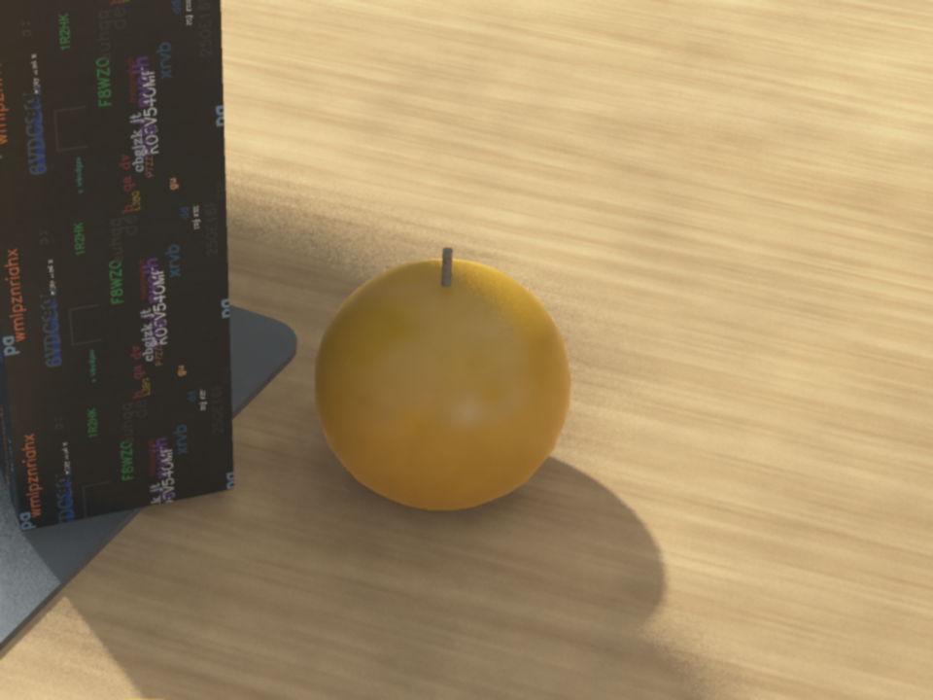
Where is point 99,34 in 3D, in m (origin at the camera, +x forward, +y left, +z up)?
(0.494, 0.081, 0.070)

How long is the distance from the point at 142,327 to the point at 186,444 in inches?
1.54

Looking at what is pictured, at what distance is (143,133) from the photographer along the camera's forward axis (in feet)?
1.678

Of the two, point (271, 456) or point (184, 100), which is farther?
point (271, 456)

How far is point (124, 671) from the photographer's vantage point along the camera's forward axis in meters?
0.526

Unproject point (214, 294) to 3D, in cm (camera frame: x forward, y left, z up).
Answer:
(54.3, 6.1, 1.4)

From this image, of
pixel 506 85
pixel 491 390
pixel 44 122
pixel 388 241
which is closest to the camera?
pixel 44 122

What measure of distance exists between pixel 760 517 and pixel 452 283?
10.3cm

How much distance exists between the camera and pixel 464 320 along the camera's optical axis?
0.547 meters

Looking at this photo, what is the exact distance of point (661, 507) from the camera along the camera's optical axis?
58.4 centimetres

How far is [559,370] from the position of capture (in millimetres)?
559

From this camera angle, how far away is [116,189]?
517mm

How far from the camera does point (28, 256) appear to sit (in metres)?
0.518

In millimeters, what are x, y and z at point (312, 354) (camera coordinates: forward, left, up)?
(636, 44, -1)

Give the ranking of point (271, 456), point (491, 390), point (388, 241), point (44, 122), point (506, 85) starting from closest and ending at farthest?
point (44, 122) < point (491, 390) < point (271, 456) < point (388, 241) < point (506, 85)

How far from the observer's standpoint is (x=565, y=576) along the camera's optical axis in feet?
1.838

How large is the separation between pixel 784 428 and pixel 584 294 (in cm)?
8.3

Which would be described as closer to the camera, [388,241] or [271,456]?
[271,456]

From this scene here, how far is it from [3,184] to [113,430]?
0.077 meters

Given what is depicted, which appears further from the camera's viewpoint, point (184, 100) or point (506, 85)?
point (506, 85)

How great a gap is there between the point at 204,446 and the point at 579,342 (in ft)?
0.423

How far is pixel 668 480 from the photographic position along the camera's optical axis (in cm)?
59.4

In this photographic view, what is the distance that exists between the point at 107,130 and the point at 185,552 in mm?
115
